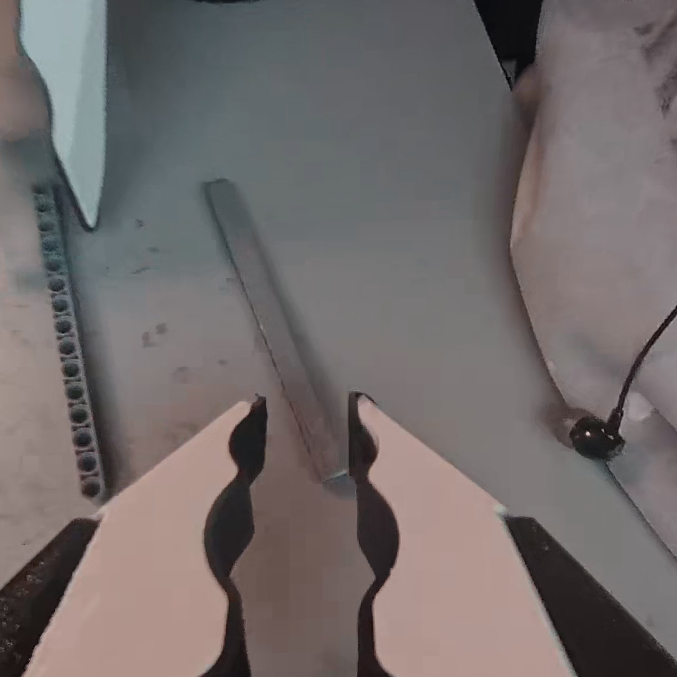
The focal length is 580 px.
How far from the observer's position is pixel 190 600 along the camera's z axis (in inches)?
2.89

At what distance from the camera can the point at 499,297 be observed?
0.212 m

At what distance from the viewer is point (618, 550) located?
0.170 m

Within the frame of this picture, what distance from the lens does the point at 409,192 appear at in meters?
0.232

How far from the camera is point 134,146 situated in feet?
0.771

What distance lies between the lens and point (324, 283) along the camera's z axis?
0.211m

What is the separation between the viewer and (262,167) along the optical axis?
0.768 ft

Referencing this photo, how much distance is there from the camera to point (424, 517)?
0.093 meters

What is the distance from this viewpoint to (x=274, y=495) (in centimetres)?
17.1
